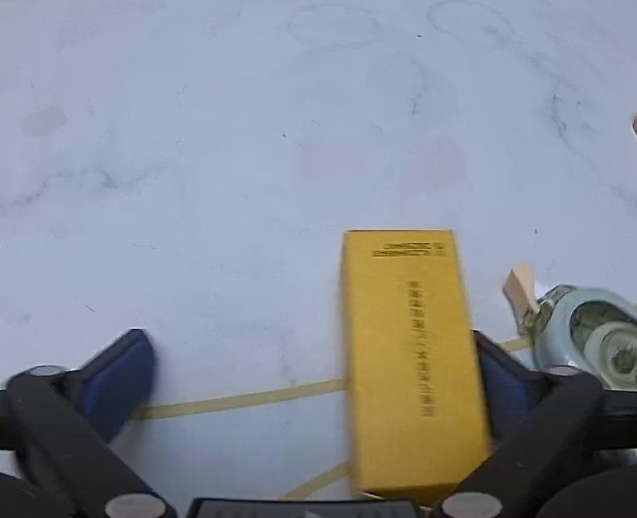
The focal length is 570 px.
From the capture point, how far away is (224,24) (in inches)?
10.43

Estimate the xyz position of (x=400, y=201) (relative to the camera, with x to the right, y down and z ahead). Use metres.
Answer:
(0.030, -0.021, 0.206)

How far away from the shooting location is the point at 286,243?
193 millimetres

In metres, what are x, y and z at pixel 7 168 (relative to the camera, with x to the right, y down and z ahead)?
(-0.127, -0.034, 0.208)

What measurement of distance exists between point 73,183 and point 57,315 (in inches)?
2.28

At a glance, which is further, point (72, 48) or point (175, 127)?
point (72, 48)

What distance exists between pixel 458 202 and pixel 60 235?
0.475ft

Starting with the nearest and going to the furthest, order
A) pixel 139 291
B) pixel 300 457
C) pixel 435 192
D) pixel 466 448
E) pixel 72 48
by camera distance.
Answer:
pixel 466 448 < pixel 300 457 < pixel 139 291 < pixel 435 192 < pixel 72 48

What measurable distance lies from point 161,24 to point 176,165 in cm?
10.1

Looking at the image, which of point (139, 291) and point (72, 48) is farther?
point (72, 48)

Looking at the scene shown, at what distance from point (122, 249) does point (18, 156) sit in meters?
0.072

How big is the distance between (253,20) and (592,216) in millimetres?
184

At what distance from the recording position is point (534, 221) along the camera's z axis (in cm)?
20.3

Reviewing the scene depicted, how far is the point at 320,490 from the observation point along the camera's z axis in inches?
5.79

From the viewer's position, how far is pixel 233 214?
0.199 metres

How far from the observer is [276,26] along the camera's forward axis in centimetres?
26.5

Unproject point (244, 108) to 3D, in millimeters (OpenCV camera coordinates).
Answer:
(-31, -62, 231)

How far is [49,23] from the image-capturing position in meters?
0.267

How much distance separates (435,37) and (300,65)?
72 mm

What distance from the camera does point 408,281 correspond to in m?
0.150

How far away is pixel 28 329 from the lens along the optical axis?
0.555ft

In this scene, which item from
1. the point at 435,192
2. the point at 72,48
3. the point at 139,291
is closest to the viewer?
the point at 139,291
